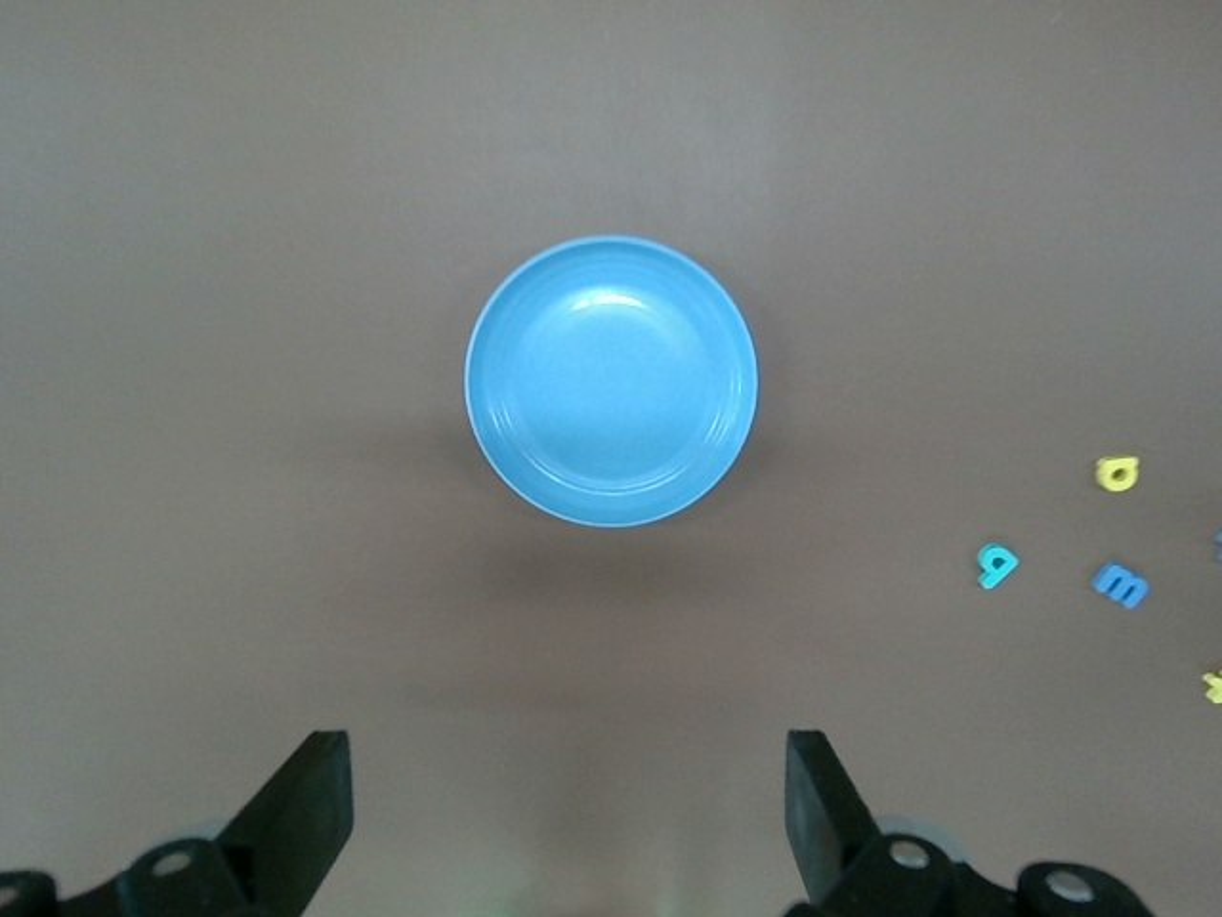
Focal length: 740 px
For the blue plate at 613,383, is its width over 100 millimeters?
Yes
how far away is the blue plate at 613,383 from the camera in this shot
52.2 centimeters
